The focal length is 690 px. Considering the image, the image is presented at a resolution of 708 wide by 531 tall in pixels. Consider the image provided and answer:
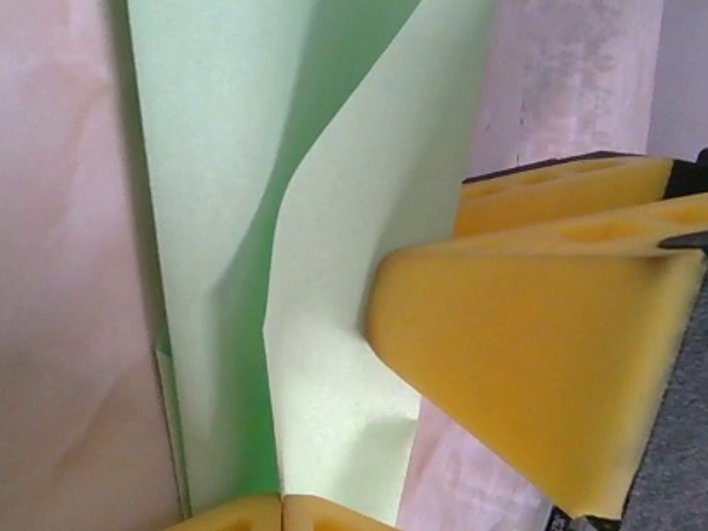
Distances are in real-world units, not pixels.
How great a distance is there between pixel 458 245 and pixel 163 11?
0.048 m

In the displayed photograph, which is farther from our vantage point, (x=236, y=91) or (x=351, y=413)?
(x=351, y=413)

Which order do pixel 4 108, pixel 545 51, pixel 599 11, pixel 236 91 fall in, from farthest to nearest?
pixel 599 11
pixel 545 51
pixel 236 91
pixel 4 108

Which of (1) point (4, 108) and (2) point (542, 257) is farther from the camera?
(2) point (542, 257)

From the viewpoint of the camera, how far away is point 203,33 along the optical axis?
0.239ft

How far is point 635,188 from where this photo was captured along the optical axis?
0.132m

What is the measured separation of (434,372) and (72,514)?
4.9 cm

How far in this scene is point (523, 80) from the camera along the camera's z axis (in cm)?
19.9

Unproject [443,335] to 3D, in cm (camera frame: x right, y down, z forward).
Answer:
(1.2, 0.9, 9.2)

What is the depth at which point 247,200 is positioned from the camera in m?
0.082

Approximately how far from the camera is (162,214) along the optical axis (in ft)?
0.241

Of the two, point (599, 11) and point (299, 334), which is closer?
point (299, 334)

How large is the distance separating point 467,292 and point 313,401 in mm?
26

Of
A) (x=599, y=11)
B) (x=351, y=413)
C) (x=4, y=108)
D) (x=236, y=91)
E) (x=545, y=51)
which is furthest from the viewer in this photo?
(x=599, y=11)

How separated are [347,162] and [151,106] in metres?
0.029

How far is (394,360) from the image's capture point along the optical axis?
97 millimetres

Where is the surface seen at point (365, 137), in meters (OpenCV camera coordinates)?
(0.001, -0.017, 0.092)

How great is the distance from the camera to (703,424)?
0.082 meters

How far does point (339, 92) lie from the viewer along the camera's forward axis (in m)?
0.091

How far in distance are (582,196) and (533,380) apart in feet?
0.183

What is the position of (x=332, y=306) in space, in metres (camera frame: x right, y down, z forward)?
(-0.003, 0.006, 0.094)

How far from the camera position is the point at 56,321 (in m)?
0.065

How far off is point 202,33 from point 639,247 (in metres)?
0.055
